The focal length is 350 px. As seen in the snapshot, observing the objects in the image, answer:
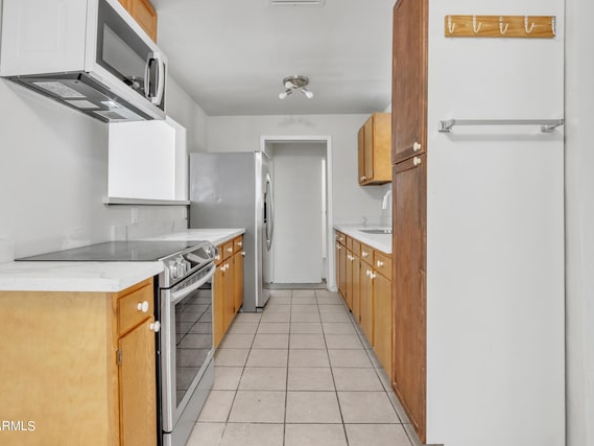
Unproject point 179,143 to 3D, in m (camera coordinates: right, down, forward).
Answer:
(-1.21, -0.81, 3.62)

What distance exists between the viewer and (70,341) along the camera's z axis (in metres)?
1.03

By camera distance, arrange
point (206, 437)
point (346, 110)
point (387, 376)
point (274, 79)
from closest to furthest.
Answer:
point (206, 437) → point (387, 376) → point (274, 79) → point (346, 110)

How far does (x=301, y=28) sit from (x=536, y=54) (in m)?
1.53

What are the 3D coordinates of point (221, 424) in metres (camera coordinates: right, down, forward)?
(-0.38, 1.02, 1.79)

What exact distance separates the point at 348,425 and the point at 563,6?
2105 mm

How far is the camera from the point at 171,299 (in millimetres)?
1431

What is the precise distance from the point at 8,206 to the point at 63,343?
0.68m

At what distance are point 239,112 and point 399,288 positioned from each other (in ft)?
11.0

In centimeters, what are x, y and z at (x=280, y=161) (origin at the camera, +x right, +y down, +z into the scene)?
(-25, -91, 522)

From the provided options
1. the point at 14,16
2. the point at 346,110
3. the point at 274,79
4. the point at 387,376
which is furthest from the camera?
the point at 346,110

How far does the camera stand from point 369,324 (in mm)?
2612

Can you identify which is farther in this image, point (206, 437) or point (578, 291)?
point (206, 437)

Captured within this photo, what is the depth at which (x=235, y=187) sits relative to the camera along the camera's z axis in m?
3.71

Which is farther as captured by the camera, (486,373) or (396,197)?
(396,197)

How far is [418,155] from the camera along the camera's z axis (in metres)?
1.57

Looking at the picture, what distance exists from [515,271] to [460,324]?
0.32 metres

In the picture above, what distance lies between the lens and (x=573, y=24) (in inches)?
55.9

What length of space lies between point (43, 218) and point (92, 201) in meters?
0.40

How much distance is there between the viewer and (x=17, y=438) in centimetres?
103

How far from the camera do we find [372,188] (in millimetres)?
4562

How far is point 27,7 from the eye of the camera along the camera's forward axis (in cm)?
131

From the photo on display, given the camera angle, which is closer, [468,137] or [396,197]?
[468,137]
